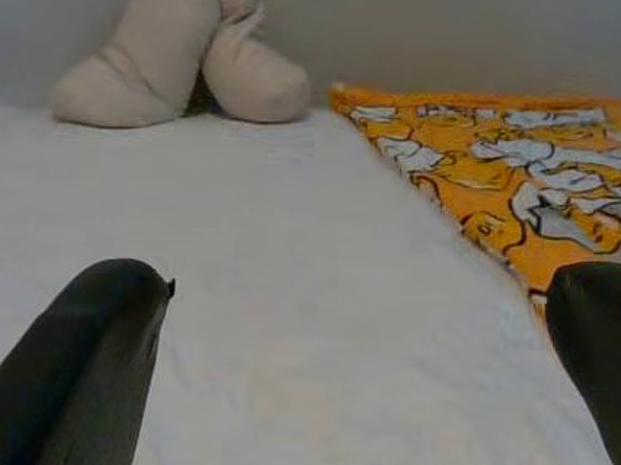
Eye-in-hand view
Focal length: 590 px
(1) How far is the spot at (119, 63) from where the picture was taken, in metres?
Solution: Somewhere near 1.032 m.
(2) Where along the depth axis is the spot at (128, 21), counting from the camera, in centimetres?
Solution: Estimated at 104.6 cm.
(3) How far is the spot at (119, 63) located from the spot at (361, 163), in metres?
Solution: About 0.471 m apart.
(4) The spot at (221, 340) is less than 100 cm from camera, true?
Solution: Yes.
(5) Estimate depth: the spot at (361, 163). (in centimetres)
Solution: 90.3 cm or so.
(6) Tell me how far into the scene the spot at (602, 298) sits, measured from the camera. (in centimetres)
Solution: About 8.7 cm from the camera.
